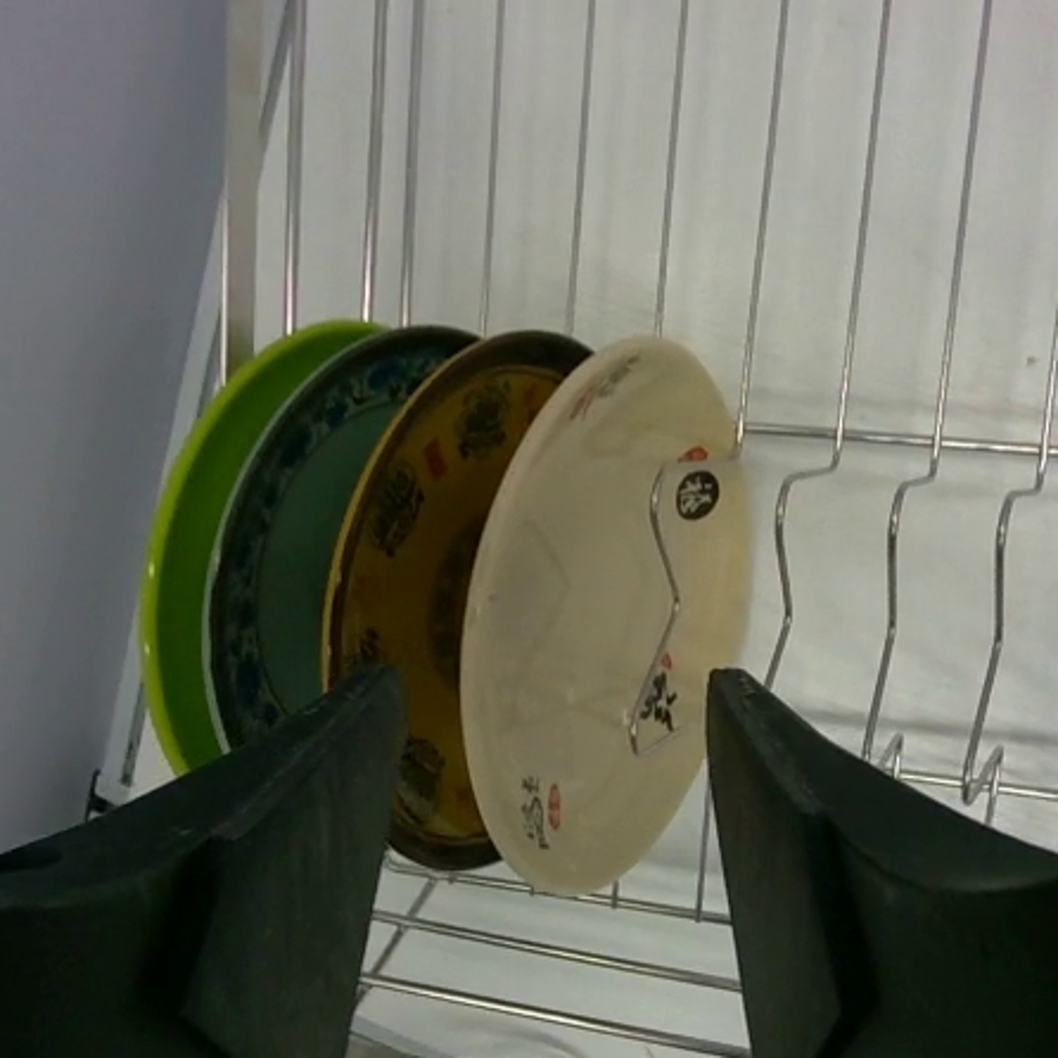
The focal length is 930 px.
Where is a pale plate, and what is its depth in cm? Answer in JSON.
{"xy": [568, 606], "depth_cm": 22.2}
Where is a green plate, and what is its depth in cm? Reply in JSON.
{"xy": [300, 485], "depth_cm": 21.5}
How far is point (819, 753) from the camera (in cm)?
10.3
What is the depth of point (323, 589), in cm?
22.2
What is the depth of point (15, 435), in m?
0.33
